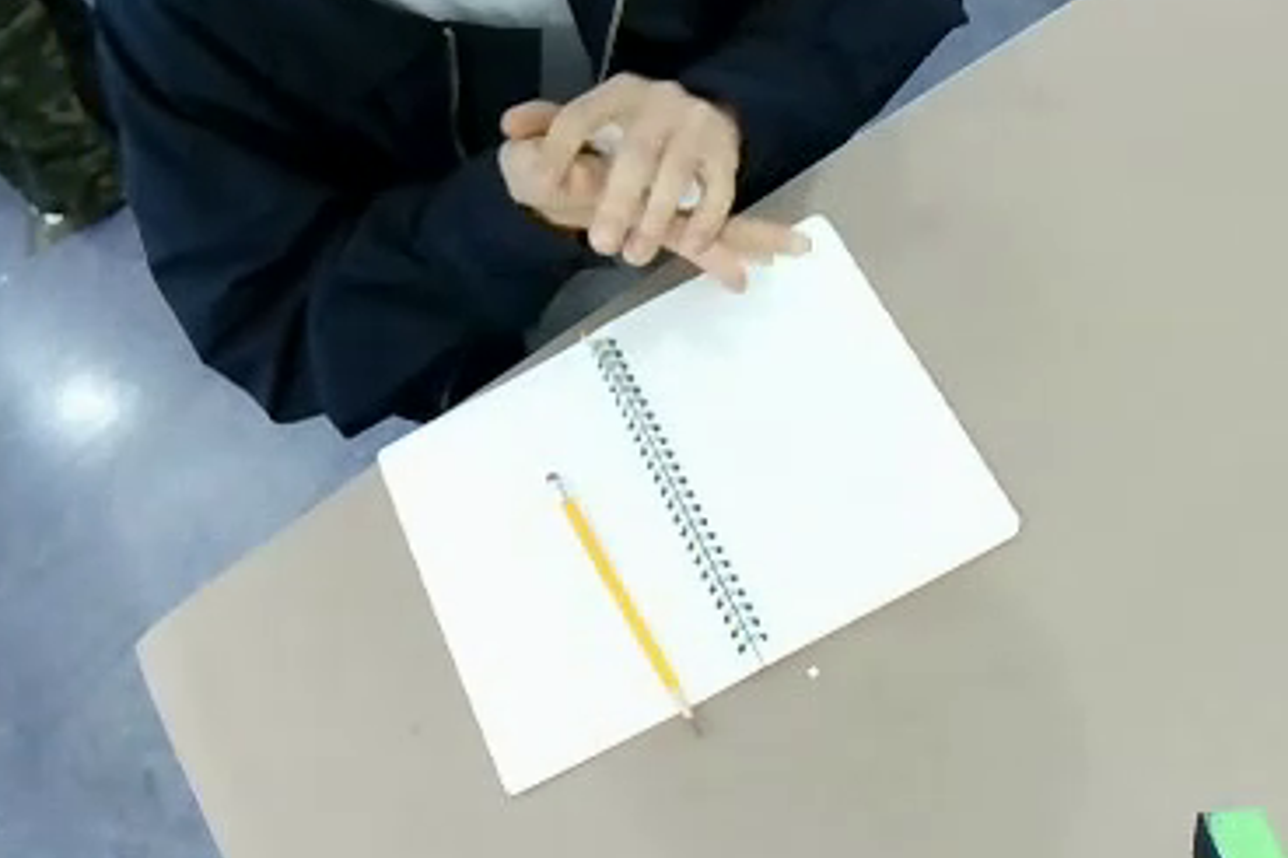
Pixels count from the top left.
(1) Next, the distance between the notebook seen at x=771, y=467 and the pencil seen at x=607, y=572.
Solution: 0.098 m
